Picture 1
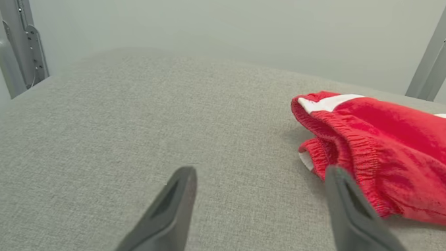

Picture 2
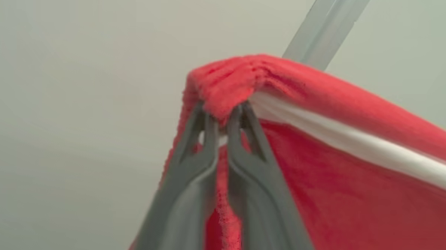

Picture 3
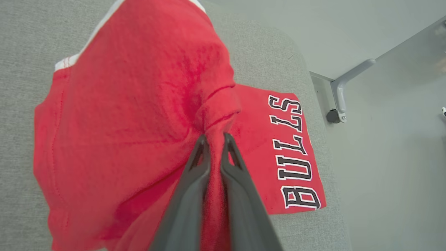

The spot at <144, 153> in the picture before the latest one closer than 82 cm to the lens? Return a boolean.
true
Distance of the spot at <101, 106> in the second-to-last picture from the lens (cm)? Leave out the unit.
44.6
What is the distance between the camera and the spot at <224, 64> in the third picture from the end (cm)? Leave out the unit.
49.5
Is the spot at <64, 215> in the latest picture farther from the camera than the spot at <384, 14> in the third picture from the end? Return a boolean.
false
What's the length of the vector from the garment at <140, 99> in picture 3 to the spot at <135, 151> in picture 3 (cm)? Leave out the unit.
3.1
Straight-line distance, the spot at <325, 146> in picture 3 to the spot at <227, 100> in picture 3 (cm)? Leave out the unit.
28.6
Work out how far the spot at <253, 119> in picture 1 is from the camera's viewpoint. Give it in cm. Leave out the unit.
35.3
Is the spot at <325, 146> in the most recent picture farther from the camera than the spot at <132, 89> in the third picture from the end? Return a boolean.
false
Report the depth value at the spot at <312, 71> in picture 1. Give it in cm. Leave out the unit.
79.0
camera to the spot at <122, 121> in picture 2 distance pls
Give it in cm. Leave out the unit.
46.5
